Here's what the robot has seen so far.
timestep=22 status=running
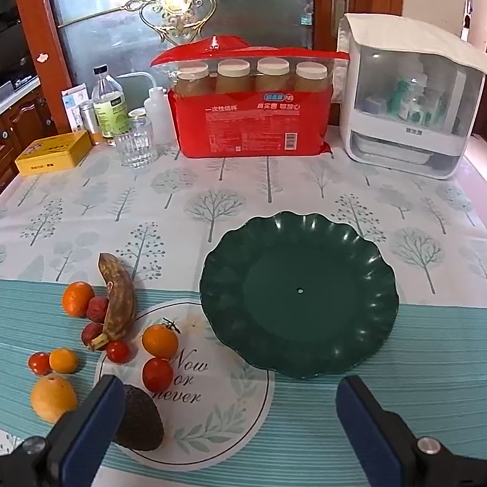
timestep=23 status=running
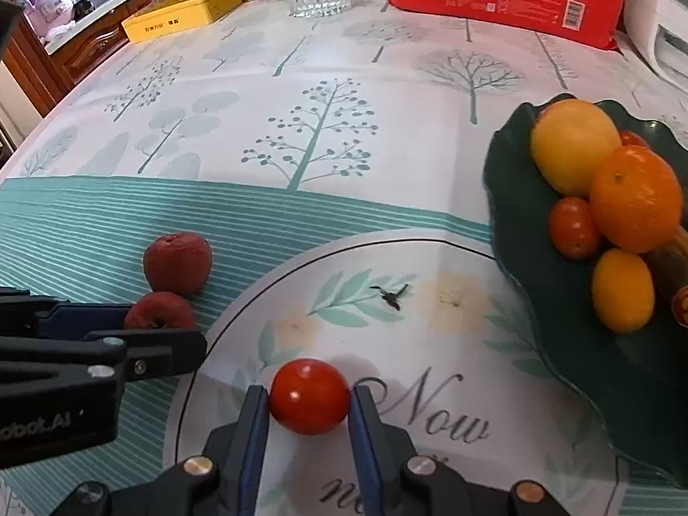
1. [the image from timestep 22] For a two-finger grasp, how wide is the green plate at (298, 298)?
The green plate at (298, 298): about 0.242m.
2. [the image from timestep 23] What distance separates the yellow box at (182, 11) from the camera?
I'd say 0.388m.
